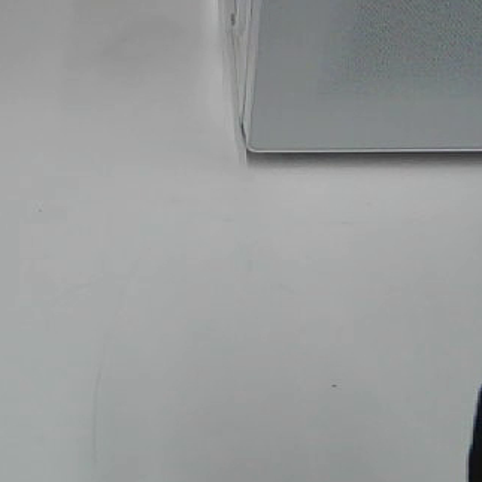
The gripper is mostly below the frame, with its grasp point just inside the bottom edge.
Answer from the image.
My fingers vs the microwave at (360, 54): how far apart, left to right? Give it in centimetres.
right by 11.8 centimeters
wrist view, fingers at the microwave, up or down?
up
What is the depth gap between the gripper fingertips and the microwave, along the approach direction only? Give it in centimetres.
39.0 centimeters
